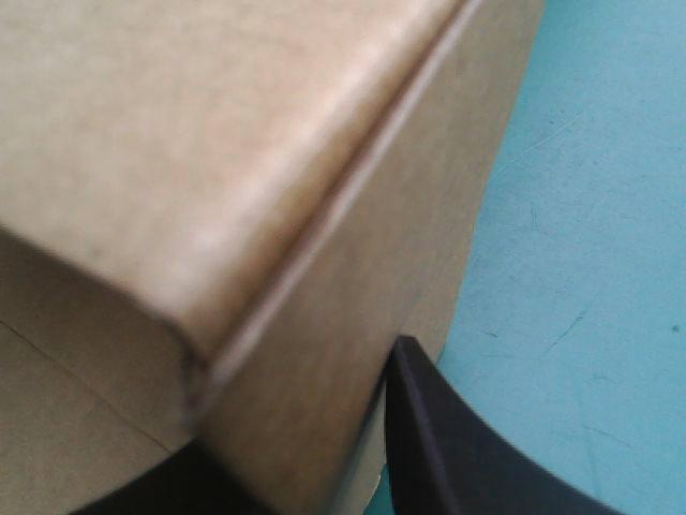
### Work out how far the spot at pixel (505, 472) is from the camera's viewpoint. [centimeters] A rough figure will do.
7 cm.

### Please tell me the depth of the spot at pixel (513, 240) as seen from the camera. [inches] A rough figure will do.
10 in.

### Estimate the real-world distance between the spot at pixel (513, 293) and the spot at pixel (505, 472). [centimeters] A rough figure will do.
17 cm.

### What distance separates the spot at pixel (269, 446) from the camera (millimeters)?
62 mm.

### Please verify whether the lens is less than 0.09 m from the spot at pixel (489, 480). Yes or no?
Yes.

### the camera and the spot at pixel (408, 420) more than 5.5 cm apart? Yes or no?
Yes.

